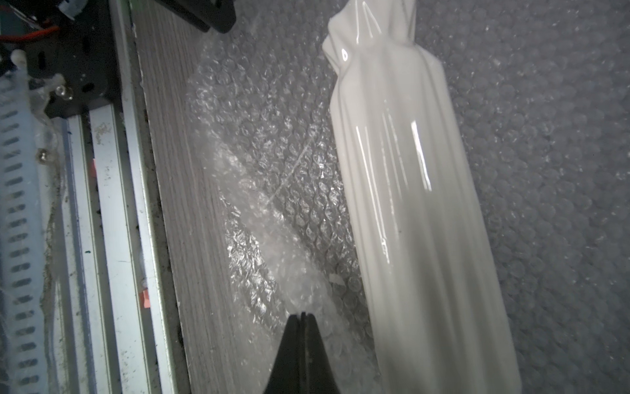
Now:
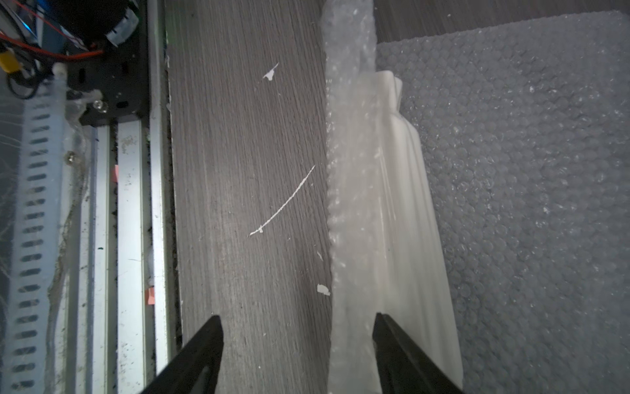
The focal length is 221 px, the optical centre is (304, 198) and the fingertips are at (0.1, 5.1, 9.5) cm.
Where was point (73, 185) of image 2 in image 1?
[49, 186]
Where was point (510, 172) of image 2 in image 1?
[577, 110]
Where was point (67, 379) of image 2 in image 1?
[71, 390]
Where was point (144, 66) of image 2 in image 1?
[107, 39]
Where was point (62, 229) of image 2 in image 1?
[46, 235]
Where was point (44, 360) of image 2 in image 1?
[46, 372]
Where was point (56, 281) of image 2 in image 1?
[46, 290]
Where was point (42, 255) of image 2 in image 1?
[30, 264]
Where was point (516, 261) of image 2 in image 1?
[589, 227]
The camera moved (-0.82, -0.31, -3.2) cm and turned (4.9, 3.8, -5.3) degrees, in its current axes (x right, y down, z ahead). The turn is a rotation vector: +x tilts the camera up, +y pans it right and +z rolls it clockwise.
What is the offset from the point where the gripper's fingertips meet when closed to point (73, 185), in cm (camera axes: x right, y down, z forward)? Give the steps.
In image 1: (49, 186)
Lens distortion: small
With the camera's turn undone = (49, 186) rotated by (-4.9, -3.8, 5.3) degrees = (15, 179)
Shift in x = 15 - 73 = -58 px
Pixels from centre = 15 - 304 = -289 px
Depth = (focal length * move right - pixels from centre * move ahead) / shift = (221 * (-0.82) - (-289) * (-3.2)) / (-58) = (-181.22 - 924.8) / (-58) = -1106.02 / (-58) = 19.1 cm
Right of the camera = (x - centre x) * depth / focal length = (73 - 304) * 19.1 / 221 = -20.0 cm
Down from the camera = (y - centre y) * depth / focal length = (185 - 198) * 19.1 / 221 = -1.1 cm
From the fingertips = (right, down, depth) - fingertips = (-20.0, -1.1, 19.1) - (0.1, 5.1, 9.5) = (-20.1, -6.2, 9.6) cm
Would closing now pinch that exact spot? no
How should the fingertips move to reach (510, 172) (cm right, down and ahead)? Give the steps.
In image 1: (577, 110)
Lens distortion: small
With the camera's turn undone = (577, 110) rotated by (-4.9, -3.8, 5.3) degrees = (542, 159)
Shift in x = 542 - 510 = 32 px
Pixels from centre = 542 - 304 = 238 px
Depth = (focal length * move right - pixels from centre * move ahead) / shift = (221 * (-0.82) - 238 * (-3.2)) / 32 = (-181.22 - (-761.6)) / 32 = 580.38 / 32 = 18.1 cm
Right of the camera = (x - centre x) * depth / focal length = (510 - 304) * 18.1 / 221 = 16.9 cm
Down from the camera = (y - centre y) * depth / focal length = (172 - 198) * 18.1 / 221 = -2.1 cm
From the fingertips = (right, down, depth) - fingertips = (16.9, -2.1, 18.1) - (0.1, 5.1, 9.5) = (16.8, -7.2, 8.6) cm
Would closing now pinch that exact spot? no
